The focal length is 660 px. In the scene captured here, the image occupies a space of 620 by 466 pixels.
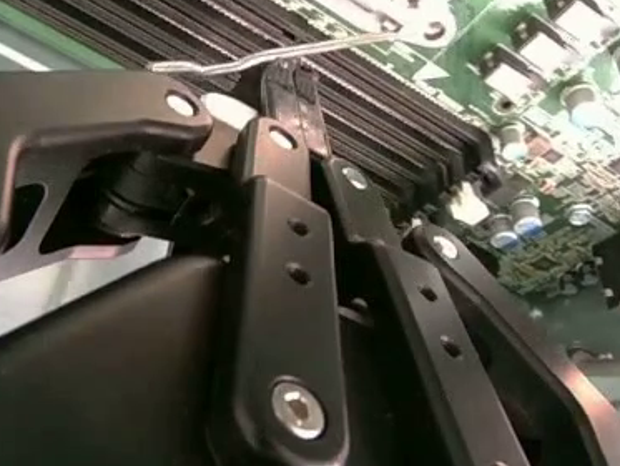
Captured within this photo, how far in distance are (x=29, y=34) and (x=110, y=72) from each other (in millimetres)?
75

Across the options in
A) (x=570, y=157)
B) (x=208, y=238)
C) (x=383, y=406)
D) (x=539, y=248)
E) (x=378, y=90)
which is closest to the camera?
(x=383, y=406)

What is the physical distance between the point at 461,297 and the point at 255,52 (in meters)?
0.09

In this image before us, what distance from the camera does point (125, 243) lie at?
0.11 meters

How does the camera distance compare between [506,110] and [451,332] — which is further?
[506,110]

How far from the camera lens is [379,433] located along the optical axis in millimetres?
86

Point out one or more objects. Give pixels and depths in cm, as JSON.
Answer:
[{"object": "thin socket lever", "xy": [270, 55], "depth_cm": 16.4}]

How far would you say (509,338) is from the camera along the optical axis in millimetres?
120

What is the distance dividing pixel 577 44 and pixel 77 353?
0.15m

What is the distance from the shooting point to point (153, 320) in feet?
0.26

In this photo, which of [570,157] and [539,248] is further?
[539,248]

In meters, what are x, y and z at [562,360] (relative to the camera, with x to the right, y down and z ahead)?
(0.044, 0.022, 0.121)

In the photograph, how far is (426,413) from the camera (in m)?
0.09

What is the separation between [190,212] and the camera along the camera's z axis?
121 millimetres

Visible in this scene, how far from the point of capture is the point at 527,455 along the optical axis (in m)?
0.11

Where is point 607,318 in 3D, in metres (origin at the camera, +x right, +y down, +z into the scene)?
(0.099, 0.029, 0.235)

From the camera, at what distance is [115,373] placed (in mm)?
69

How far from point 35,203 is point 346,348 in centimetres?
5.2
